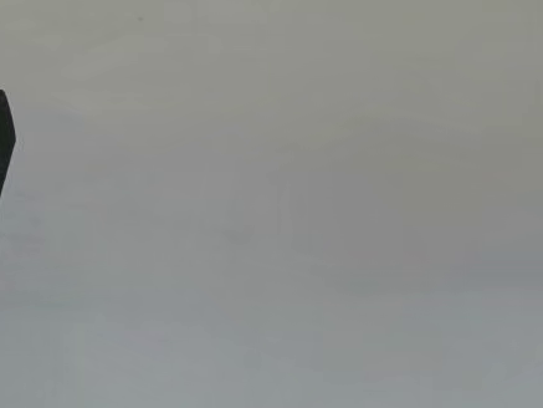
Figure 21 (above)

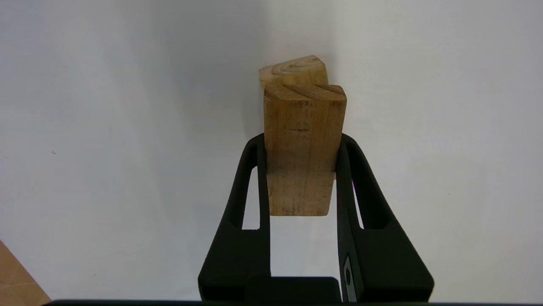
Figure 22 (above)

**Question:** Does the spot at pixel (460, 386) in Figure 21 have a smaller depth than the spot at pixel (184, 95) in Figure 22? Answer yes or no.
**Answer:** No.

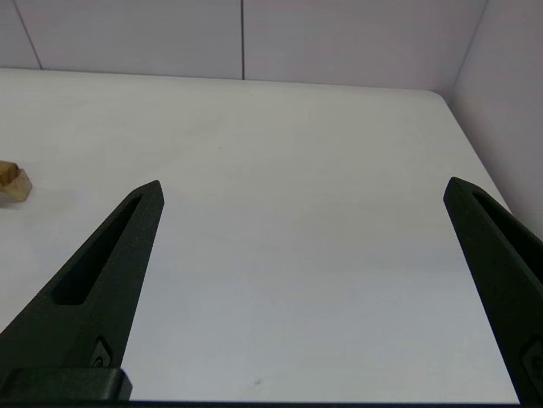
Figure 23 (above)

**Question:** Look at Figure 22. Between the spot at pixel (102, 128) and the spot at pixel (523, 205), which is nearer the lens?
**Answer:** spot at pixel (102, 128)

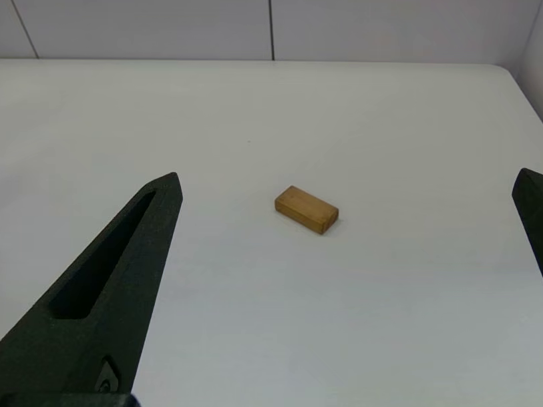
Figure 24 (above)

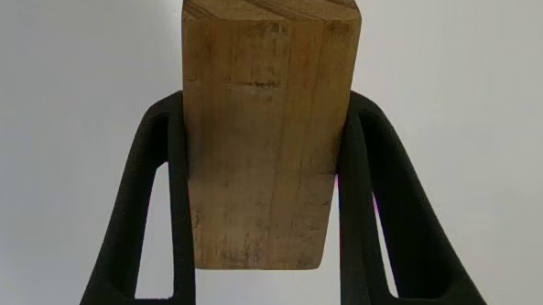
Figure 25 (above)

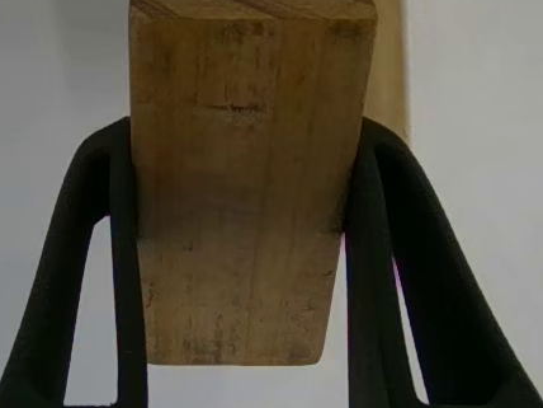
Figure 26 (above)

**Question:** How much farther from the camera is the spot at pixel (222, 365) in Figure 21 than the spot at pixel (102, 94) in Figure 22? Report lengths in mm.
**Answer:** 109

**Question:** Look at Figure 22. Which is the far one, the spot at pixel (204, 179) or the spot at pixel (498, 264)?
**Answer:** spot at pixel (498, 264)

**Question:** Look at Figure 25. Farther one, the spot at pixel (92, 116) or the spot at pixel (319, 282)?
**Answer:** spot at pixel (319, 282)

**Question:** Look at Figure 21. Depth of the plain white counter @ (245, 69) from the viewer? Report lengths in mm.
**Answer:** 466

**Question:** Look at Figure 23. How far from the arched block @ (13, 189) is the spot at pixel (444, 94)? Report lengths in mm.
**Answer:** 659

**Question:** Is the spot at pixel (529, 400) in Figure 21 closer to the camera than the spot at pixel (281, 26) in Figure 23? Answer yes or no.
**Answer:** Yes.

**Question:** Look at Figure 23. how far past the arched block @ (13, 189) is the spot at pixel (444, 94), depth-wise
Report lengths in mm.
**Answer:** 239

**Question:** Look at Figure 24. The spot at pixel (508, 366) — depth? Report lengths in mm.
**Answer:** 282

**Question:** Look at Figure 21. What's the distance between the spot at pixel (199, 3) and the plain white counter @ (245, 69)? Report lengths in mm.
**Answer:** 78

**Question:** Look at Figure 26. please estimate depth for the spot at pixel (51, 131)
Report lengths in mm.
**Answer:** 261

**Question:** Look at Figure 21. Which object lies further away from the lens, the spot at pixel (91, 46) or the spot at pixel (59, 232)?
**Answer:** spot at pixel (91, 46)

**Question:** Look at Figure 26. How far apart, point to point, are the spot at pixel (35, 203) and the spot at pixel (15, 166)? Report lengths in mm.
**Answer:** 15

